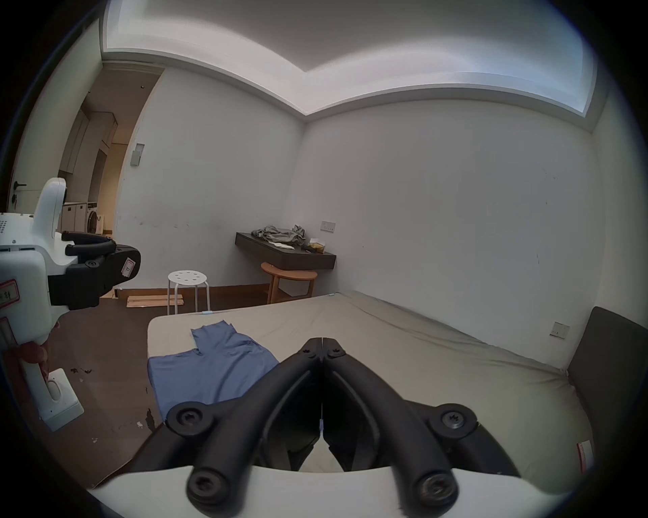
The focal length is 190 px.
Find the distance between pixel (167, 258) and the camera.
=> The depth is 1.484 m.
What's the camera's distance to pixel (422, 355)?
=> Close to 0.775 m.
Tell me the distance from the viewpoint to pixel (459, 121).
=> I'd say 1.007 m.
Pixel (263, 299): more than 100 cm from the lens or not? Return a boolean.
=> True
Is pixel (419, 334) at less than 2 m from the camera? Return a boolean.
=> True
